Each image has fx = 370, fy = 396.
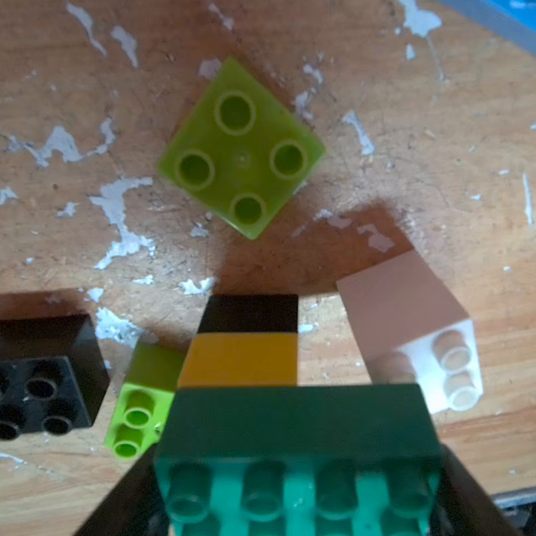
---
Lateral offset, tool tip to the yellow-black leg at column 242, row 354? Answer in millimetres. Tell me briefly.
About 17 mm to the left.
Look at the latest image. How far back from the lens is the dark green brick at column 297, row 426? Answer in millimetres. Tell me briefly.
Its depth is about 85 mm.
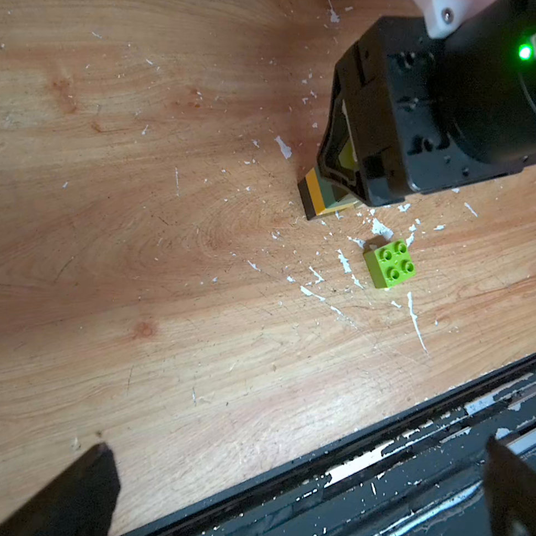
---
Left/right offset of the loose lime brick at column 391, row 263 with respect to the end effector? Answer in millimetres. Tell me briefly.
Something like 81 mm to the right.
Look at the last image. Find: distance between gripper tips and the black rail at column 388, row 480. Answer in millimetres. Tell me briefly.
About 256 mm.
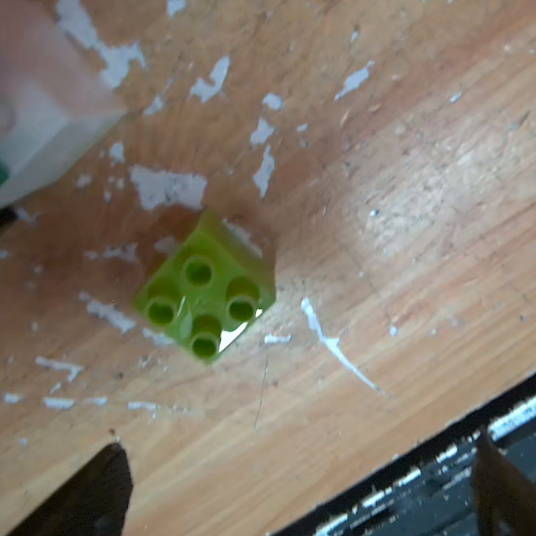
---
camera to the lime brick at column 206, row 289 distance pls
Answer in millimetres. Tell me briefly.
I'd estimate 105 mm.
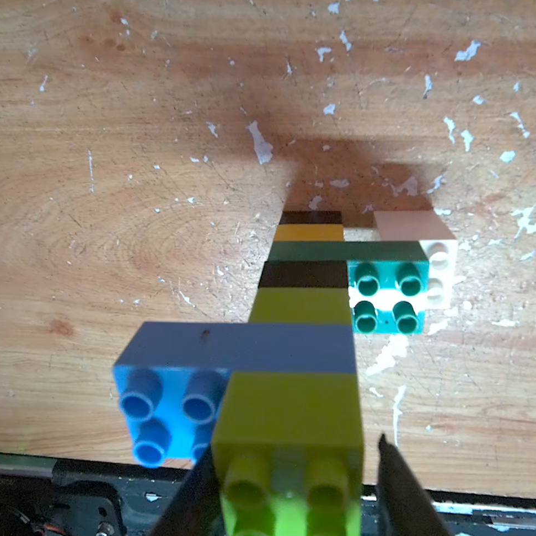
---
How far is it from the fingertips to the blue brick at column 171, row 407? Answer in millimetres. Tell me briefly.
Something like 34 mm.
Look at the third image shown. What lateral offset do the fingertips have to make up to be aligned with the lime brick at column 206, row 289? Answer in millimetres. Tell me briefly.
It's 25 mm to the left.
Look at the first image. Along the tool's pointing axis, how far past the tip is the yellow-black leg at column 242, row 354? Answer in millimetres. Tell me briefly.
30 mm more.
